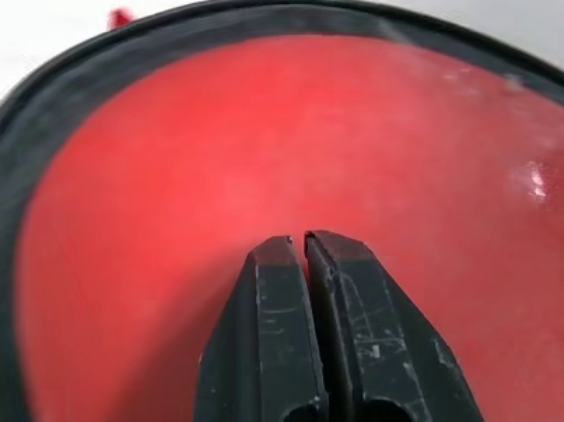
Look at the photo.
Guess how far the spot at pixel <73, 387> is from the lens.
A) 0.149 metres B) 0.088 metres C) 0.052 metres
B)
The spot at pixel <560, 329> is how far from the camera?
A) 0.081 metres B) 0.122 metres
B)
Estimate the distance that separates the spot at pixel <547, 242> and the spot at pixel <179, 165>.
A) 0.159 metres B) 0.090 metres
B)
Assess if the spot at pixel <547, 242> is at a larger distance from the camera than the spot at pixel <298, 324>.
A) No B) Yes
B)
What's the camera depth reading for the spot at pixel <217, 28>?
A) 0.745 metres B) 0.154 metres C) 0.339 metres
B)
